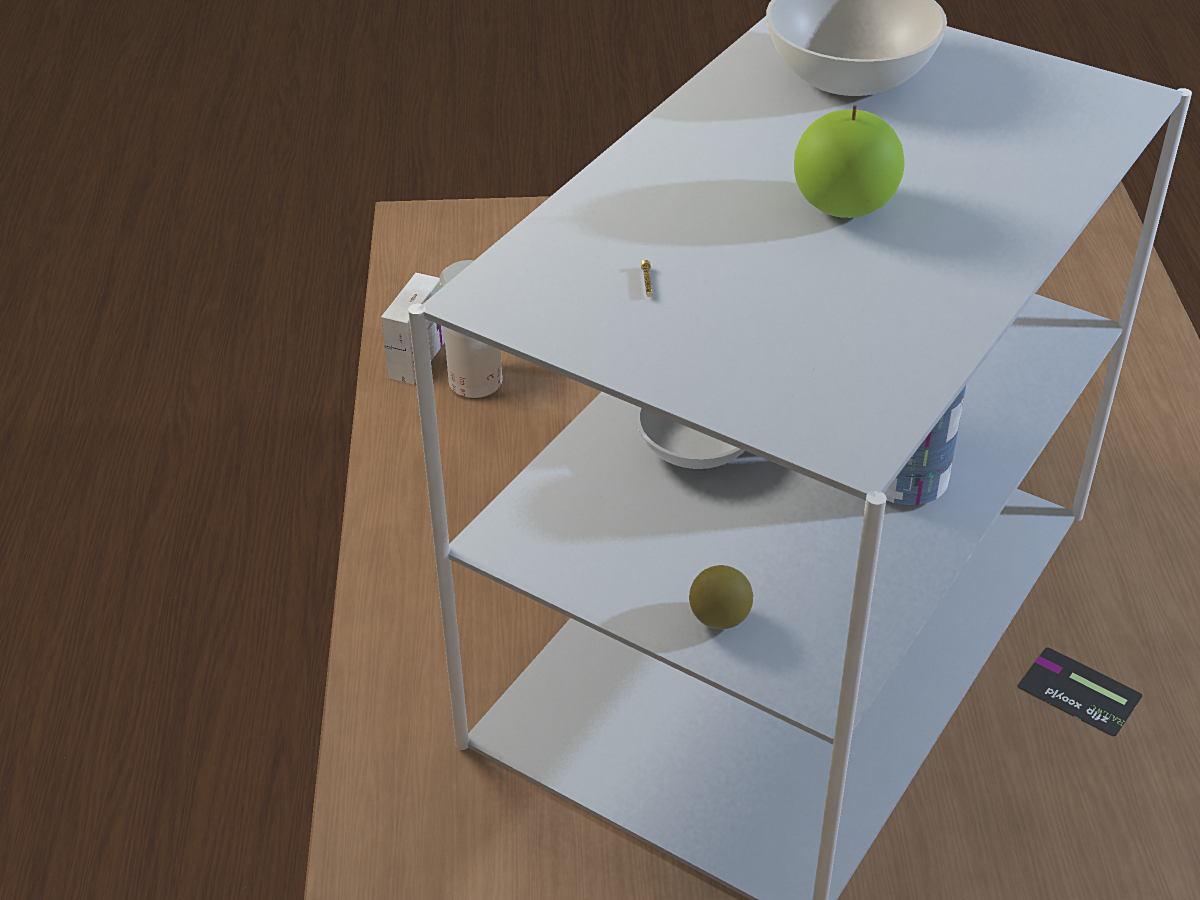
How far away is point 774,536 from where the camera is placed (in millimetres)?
1189

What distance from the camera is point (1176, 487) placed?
154.0cm

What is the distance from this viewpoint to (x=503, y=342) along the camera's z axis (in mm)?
1012

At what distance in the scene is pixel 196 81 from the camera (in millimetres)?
3526

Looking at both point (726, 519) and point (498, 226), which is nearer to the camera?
point (726, 519)

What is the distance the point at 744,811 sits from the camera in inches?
50.11

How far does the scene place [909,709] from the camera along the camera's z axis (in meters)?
1.344

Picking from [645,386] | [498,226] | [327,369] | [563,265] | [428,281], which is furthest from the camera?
[327,369]

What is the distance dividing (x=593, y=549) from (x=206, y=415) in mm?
1678

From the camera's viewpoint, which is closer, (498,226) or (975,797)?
(975,797)

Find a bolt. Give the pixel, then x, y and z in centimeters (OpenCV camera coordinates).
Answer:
(647, 278), at (3.0, -10.8, 105.1)

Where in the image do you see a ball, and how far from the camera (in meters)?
(721, 597), 1.096 meters

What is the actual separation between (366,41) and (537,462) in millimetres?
2602

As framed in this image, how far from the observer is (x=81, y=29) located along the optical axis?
3.699 m

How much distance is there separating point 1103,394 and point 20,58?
287.2 cm

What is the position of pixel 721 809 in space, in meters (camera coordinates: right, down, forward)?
(0.093, 0.274, 1.274)

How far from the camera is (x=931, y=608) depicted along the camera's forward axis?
113.6 centimetres

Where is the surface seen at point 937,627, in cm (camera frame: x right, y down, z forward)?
(28.4, 14.9, 140.9)

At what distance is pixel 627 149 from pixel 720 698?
457 millimetres
